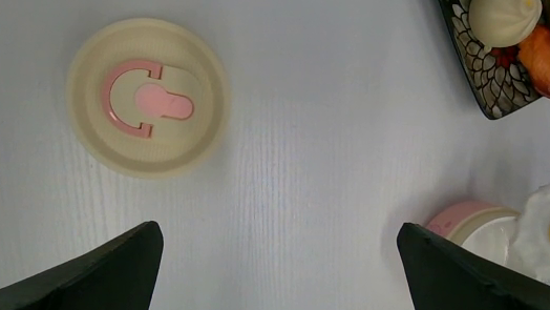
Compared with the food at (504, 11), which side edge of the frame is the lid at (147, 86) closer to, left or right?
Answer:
left
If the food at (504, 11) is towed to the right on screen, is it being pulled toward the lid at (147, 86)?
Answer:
no
